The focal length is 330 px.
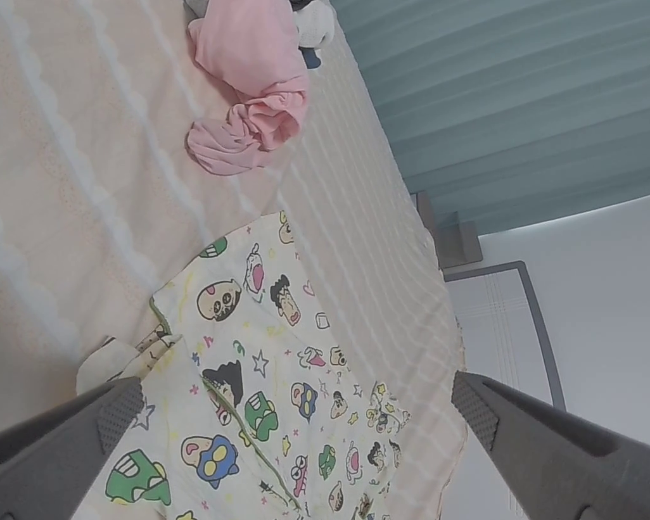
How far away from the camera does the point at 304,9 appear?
1.300ft

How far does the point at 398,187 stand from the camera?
4.096 feet

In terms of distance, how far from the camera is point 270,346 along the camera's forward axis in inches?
13.69

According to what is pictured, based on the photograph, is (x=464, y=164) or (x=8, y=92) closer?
(x=8, y=92)

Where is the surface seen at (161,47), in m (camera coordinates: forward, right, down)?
(0.263, -0.163, -0.212)

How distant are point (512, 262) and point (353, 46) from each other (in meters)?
1.323

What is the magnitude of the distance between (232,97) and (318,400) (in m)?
0.396

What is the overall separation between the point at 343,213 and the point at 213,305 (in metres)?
0.411

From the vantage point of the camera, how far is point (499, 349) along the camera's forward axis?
1264 millimetres

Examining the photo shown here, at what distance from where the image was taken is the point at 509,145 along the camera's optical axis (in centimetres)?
146.2

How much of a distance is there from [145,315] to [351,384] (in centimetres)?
35.8

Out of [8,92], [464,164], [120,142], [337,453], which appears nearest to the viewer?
[8,92]

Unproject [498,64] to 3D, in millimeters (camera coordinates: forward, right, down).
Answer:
(1214, 790, -838)

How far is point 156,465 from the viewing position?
0.607 feet

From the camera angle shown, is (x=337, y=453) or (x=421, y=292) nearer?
(x=337, y=453)

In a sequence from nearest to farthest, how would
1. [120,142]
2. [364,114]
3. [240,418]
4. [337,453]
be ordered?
[120,142] → [240,418] → [337,453] → [364,114]

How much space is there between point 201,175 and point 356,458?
1.562 ft

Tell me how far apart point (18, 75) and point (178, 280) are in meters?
0.195

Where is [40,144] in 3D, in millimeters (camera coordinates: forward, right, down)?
(159, -185, -71)

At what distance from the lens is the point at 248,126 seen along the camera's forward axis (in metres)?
0.348

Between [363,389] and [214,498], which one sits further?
[363,389]

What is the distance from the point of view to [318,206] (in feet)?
1.767

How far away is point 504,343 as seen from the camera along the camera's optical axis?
1.274 m
